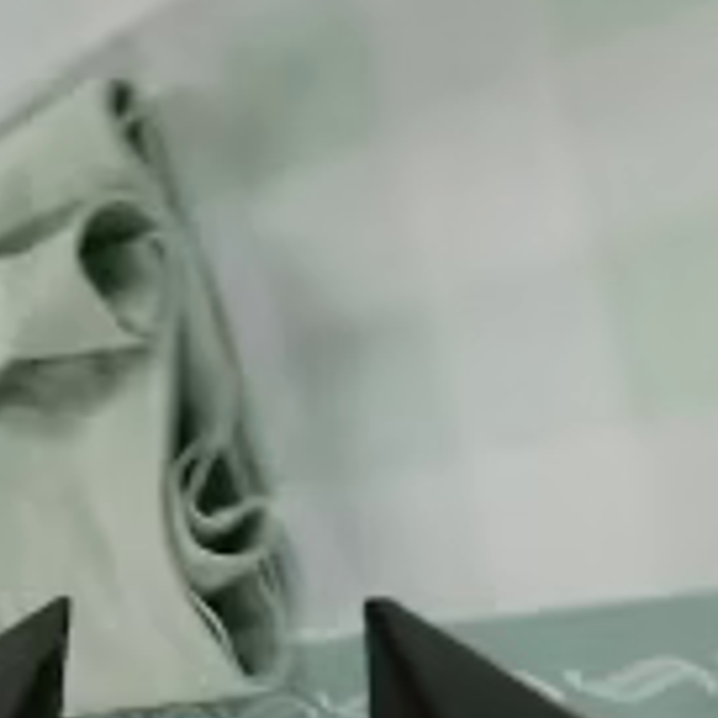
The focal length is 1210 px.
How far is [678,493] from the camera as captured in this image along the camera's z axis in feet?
0.88

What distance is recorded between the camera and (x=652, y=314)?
263 millimetres

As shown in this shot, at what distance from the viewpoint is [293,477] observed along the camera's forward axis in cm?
31.5

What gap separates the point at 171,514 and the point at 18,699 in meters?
0.18

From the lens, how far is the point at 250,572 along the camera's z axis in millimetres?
327

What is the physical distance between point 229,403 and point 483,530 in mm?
75

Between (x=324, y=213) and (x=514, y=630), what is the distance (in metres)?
0.11

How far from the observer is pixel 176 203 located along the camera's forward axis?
0.32 m

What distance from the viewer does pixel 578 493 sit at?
0.918 feet

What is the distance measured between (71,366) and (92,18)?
98 mm

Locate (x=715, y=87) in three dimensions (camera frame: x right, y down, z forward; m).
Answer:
(0.068, -0.052, 0.246)

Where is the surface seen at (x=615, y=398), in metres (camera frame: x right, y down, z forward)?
(0.055, 0.009, 0.271)

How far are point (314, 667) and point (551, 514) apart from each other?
0.278 feet

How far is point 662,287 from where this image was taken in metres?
0.26

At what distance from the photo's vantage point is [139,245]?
1.054 ft

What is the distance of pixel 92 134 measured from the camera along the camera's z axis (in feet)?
1.04

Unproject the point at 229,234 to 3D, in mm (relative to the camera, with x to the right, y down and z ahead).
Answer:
(-33, -32, 309)

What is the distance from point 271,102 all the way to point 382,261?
1.87 inches
